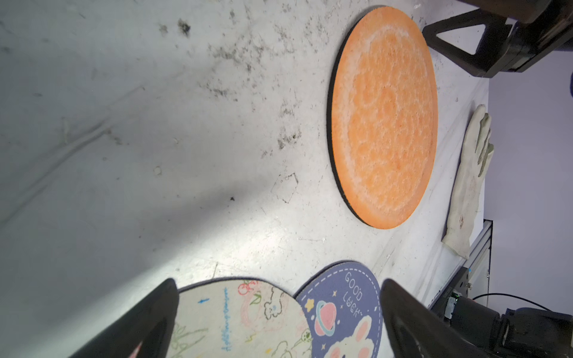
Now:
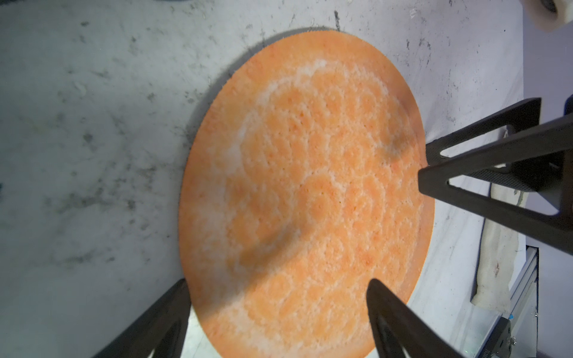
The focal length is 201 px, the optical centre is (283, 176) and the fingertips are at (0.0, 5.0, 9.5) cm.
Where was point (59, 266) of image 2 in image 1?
[211, 92]
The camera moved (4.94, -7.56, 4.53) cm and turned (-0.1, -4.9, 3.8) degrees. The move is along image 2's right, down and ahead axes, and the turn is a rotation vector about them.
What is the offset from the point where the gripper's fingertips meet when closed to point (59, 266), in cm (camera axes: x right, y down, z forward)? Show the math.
Match in image 1: (211, 92)
Lens distortion: small
Corrected for the turn = (211, 92) rotated by (0.1, 4.9, -3.8) degrees = (225, 98)
Parallax in y = 98 - 266 = -168 px
Pixels from centre = 98 - 176 = -78 px
Depth = (focal length × move down - pixels from centre × move ahead) / parallax = (201 × (-7.56) - (-78) × 4.53) / (-168) = (-1519.56 - (-353.34)) / (-168) = -1166.22 / (-168) = 6.9 cm
Right of the camera ≈ -7.7 cm
Down from the camera ≈ 2.9 cm
From the fingertips = (right, down, depth) - fingertips = (-7.7, 2.9, 6.9) - (0.0, 5.0, 9.5) = (-7.7, -2.1, -2.6) cm
Between the fingers? no
